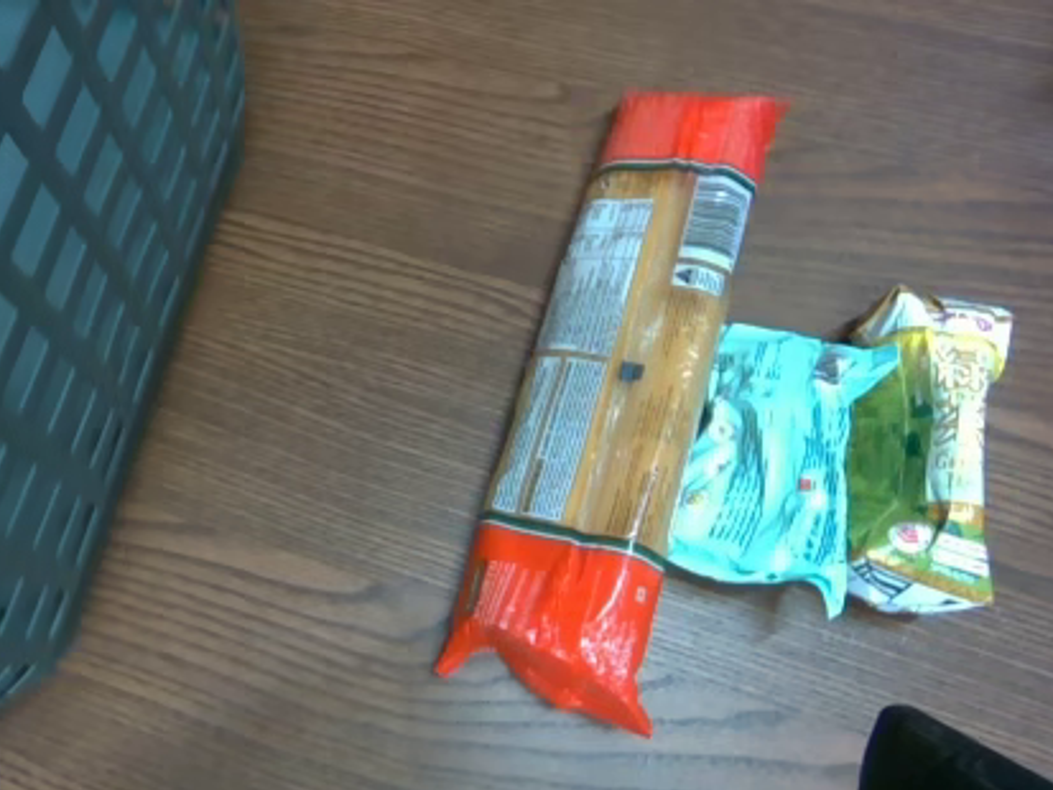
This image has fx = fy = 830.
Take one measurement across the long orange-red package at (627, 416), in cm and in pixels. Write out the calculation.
Real size ≈ 28.2 cm
Endpoints: (544, 697), (722, 99)
Size in pixels = √((722 − 544)² + (697 − 99)²) = 624 px
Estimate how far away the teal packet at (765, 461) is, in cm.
32.5
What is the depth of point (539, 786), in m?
0.342
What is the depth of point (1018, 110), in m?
0.421
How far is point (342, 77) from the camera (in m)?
0.453
